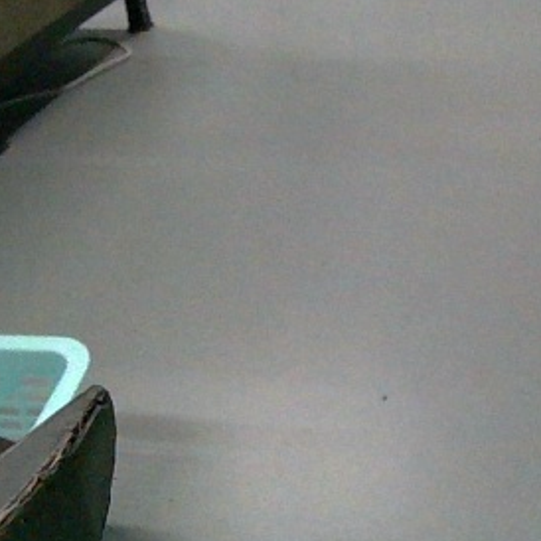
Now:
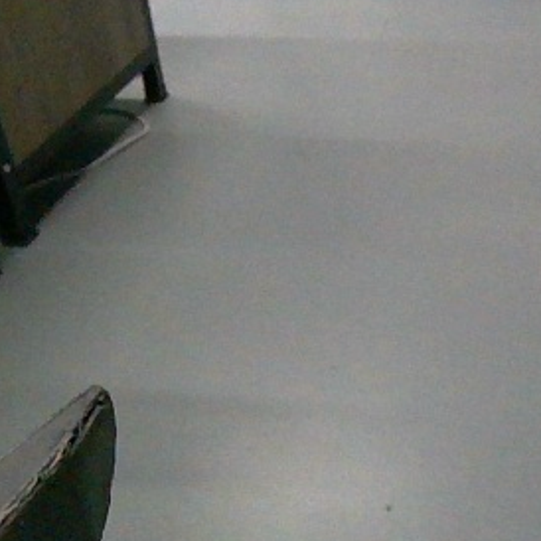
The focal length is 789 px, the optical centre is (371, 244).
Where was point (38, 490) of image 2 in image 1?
on the gripper
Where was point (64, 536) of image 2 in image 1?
on the gripper
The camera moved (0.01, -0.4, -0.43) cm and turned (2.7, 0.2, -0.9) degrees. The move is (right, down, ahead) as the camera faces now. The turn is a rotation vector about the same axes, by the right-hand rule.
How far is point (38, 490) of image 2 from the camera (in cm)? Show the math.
In image 1: it moves with the camera, so can't triangulate
Depth by eye ≈ 7.8 cm
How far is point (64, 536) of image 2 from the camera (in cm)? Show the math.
In image 1: it moves with the camera, so can't triangulate
Depth by eye ≈ 8.4 cm
